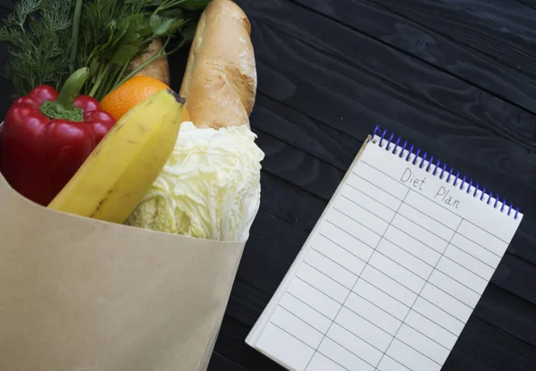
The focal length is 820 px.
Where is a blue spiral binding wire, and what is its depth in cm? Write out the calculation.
Pixel: (442, 170)
Endpoints: (372, 132), (517, 213)
Apparent size = sqrt((517 - 372)^2 + (213 - 132)^2) = 166 px
Physical size: about 16.0 cm
Distance from the camera = focal length * physical size / apparent size = 820 * 16.0 / 166 = 79.0 cm
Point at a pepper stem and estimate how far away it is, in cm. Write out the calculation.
Pixel: (67, 98)
Endpoints: (55, 118), (87, 67)
Apparent size = sqrt((87 - 55)^2 + (118 - 67)^2) = 60 px
Physical size: about 4.8 cm
Distance from the camera = focal length * physical size / apparent size = 820 * 4.8 / 60 = 65.6 cm
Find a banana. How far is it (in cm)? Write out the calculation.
Pixel: (125, 161)
Endpoints: (79, 215), (179, 96)
Apparent size = sqrt((179 - 79)^2 + (215 - 96)^2) = 155 px
Physical size: about 11.4 cm
Distance from the camera = focal length * physical size / apparent size = 820 * 11.4 / 155 = 60.3 cm
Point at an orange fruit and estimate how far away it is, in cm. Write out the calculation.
Pixel: (130, 95)
Endpoints: (103, 109), (160, 80)
Apparent size = sqrt((160 - 103)^2 + (109 - 80)^2) = 64 px
Physical size: about 5.6 cm
Distance from the camera = focal length * physical size / apparent size = 820 * 5.6 / 64 = 71.8 cm
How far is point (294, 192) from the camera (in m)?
0.82
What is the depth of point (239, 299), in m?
0.81
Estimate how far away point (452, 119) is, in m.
0.82
